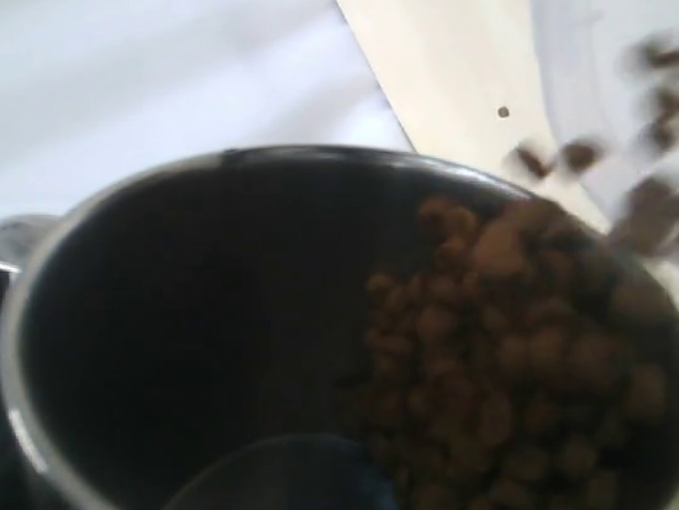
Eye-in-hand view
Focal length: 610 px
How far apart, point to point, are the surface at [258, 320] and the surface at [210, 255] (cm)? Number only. 2
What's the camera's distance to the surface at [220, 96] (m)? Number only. 0.56
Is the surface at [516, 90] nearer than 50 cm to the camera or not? yes
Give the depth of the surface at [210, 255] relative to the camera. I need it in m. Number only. 0.11
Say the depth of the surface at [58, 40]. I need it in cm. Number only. 54
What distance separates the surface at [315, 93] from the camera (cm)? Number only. 58
